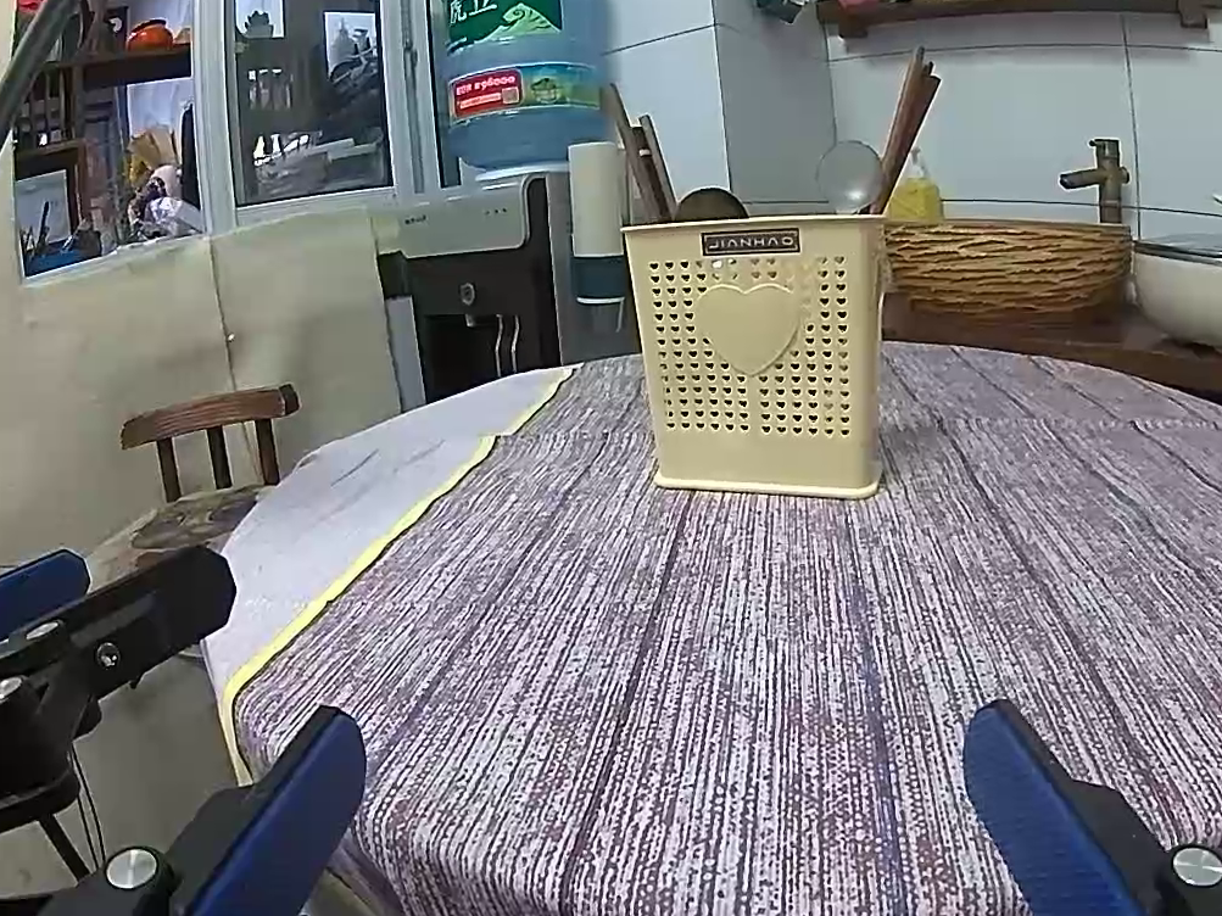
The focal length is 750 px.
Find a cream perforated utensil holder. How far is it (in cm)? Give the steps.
Pixel: (759, 317)
Edge pixels: (643, 356), (876, 356)
Span in pixels = 876 - 643 = 233 px
Real span ≈ 13.0 cm
Depth = focal length * real span / span in pixels = 750 * 13.0 / 233 = 41.8 cm
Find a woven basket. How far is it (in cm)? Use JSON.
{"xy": [969, 268], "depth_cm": 89.3}
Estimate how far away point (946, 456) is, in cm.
45.3
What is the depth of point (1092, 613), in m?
0.27
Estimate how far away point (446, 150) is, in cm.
124.2
